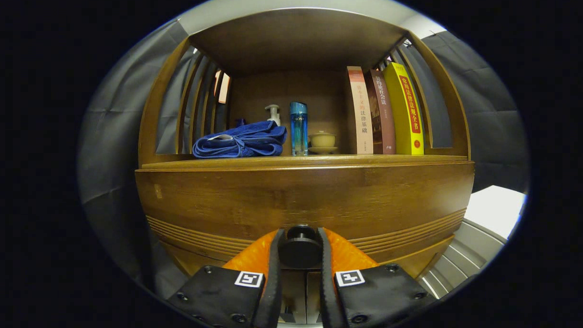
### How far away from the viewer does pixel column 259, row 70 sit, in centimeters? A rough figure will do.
Maybe 52 centimeters.

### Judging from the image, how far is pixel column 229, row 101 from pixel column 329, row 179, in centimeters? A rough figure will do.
That's roughly 58 centimeters.

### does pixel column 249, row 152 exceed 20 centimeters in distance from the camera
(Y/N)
Y

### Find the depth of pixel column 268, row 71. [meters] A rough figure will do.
The depth is 0.53 meters.

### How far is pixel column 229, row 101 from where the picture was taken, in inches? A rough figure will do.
Around 22 inches.

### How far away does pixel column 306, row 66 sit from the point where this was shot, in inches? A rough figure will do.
It's 20 inches away.

